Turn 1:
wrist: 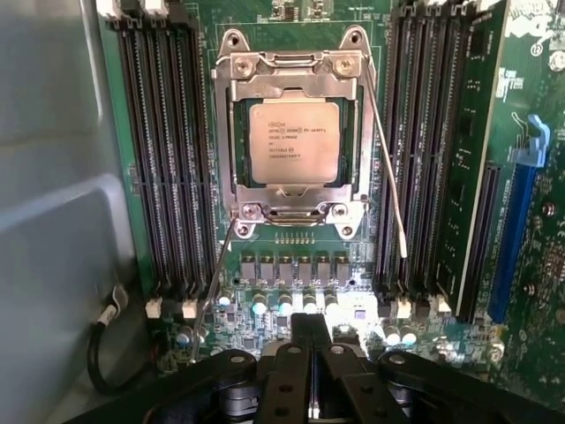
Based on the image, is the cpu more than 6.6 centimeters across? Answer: Nope.
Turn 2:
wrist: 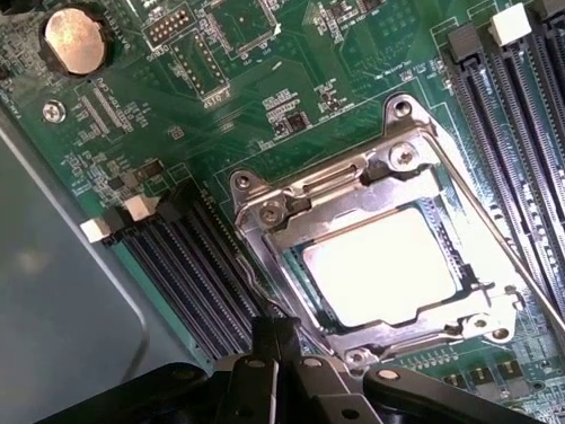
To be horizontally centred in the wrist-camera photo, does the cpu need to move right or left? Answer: Left.
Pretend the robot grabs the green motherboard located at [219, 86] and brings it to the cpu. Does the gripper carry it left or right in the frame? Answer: Right.
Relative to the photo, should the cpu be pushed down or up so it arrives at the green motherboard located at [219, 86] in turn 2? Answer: Up.
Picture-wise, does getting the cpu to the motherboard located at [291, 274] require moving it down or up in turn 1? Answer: Down.
